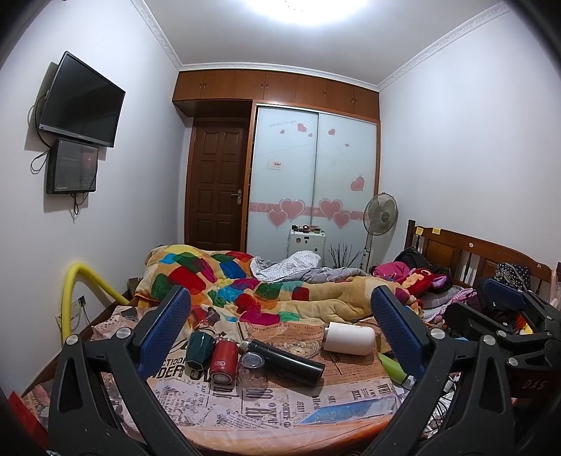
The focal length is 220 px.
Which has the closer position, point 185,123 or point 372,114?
point 372,114

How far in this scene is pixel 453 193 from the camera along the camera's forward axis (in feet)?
3.840

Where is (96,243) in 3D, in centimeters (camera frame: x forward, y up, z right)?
(109.8, -11.9, -128.7)

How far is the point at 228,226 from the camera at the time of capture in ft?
9.653

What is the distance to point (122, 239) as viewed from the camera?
56.95 inches

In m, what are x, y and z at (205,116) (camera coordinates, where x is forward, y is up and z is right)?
(2.670, 1.561, -1.067)

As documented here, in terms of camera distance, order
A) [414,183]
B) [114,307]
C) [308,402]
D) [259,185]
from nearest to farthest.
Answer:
[308,402] < [114,307] < [414,183] < [259,185]

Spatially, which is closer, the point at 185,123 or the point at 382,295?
the point at 382,295

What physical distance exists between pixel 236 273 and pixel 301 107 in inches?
76.95

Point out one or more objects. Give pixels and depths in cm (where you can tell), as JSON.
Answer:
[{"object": "newspaper-print cloth", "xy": [280, 403], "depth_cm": 34.0}, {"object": "black flask", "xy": [284, 361], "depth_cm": 40.6}, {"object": "dark green cup", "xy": [198, 349], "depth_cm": 42.1}, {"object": "clear glass dish", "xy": [252, 369]}, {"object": "colourful quilt", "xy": [245, 287], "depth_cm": 102.1}, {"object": "white cup", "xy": [347, 338], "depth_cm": 48.3}]

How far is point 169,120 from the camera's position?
83.20 inches

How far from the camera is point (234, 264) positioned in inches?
48.83

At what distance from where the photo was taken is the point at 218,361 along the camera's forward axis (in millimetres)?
391

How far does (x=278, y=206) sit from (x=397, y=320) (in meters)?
2.312

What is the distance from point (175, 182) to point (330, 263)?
225.5 centimetres

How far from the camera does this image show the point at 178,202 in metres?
2.798

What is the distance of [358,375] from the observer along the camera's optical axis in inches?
16.40

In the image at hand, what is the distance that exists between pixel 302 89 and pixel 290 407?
2686 millimetres
